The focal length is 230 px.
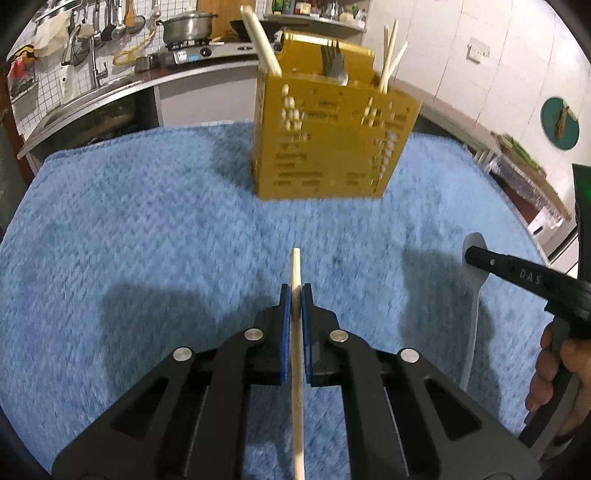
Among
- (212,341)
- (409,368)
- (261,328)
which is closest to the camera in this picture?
(409,368)

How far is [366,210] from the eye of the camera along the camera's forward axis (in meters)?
0.24

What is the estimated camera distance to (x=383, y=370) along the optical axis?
66 mm

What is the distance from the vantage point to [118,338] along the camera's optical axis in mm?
120

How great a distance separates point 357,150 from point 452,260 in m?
0.17

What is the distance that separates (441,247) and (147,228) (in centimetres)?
31.6

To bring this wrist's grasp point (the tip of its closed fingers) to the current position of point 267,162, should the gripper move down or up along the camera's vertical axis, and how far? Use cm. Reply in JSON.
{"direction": "up", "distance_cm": 10.0}

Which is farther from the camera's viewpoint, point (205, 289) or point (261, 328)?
point (205, 289)

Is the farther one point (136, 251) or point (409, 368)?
point (136, 251)

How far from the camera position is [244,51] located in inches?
31.20

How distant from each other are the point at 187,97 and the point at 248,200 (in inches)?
34.88

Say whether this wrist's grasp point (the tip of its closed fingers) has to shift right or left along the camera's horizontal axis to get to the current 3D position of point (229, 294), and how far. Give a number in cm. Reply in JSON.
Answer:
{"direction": "left", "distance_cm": 4.9}

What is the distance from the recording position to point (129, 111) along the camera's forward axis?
64.1 cm

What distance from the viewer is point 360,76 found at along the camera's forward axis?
20.7 centimetres

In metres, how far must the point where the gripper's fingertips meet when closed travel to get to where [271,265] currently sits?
0.06

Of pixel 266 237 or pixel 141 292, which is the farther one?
pixel 266 237

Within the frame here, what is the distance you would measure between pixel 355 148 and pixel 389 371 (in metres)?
0.19

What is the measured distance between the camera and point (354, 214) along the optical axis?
0.775ft

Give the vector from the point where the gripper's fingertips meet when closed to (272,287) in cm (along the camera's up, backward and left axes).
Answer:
(-0.5, -4.1, 1.7)

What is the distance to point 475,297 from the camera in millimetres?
155

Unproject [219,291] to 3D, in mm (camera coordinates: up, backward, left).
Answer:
(-42, -162, 57)

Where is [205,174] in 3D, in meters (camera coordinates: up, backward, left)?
(0.071, -0.243, 0.104)

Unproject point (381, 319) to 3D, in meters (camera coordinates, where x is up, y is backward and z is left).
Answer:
(-0.067, -0.166, -0.069)

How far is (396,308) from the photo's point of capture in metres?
0.17

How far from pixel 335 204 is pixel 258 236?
0.304 feet

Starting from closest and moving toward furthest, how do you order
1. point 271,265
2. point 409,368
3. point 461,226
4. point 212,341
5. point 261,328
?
1. point 409,368
2. point 261,328
3. point 212,341
4. point 271,265
5. point 461,226

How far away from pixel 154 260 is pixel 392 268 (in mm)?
213
